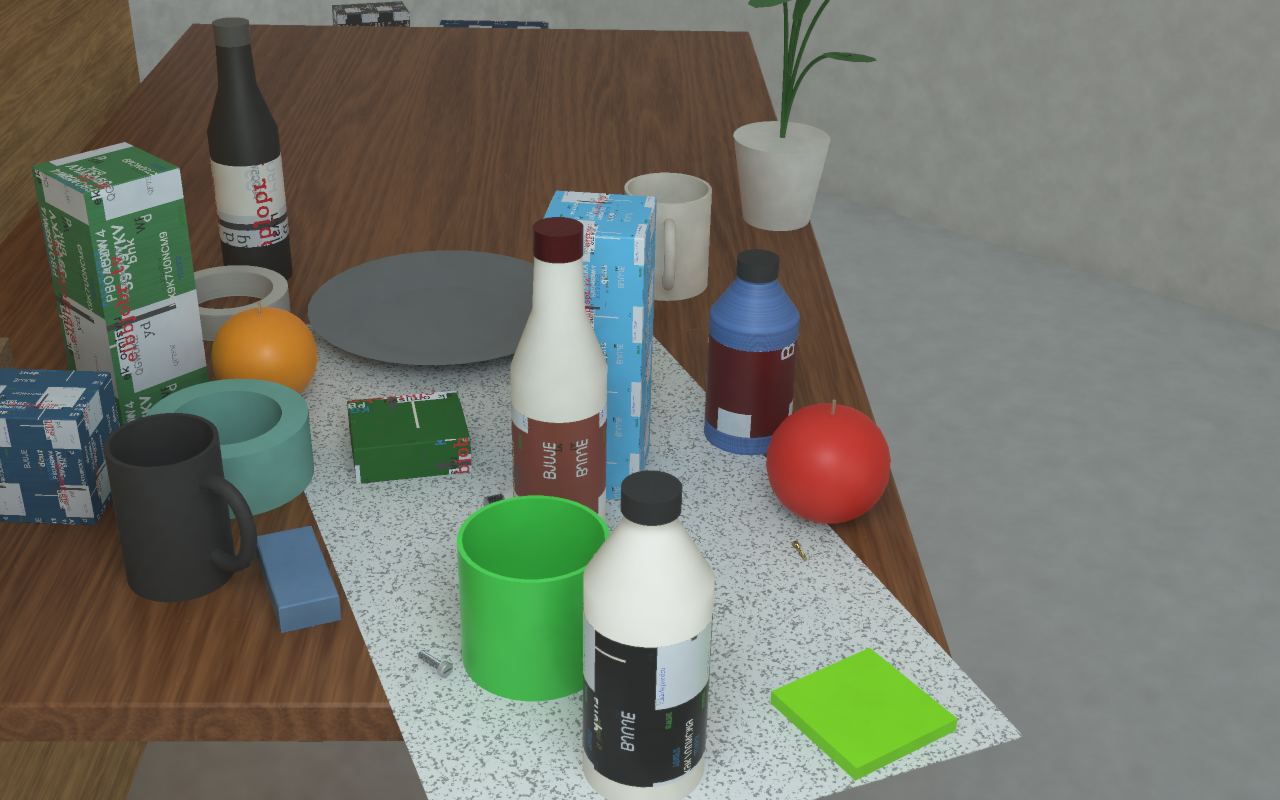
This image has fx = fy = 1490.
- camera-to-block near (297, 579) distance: 92 centimetres
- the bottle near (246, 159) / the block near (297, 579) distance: 49 centimetres
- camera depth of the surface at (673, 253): 127 centimetres
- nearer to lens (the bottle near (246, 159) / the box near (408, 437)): The box
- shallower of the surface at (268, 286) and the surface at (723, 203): The surface at (268, 286)
